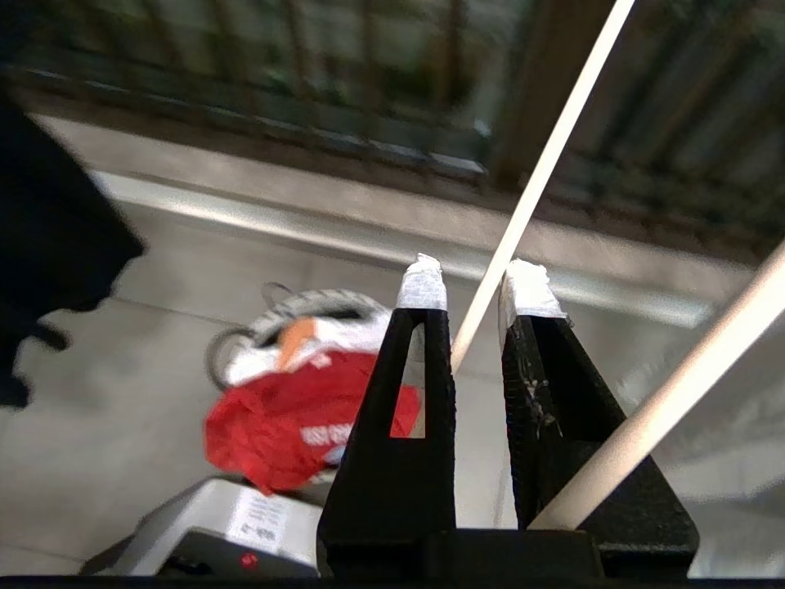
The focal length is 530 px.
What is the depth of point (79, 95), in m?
1.188
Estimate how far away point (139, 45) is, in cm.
99.9
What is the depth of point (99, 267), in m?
0.812
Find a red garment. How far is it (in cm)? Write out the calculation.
Position in the image: (281, 418)
Endpoints: (277, 373), (317, 473)
Size in the image = sqrt((317 - 277)**2 + (473 - 373)**2) = 108 px
Real size ~ 19.3 cm
Distance from the camera = focal length * real size / size in the image = 530 * 19.3 / 108 = 94.7 cm
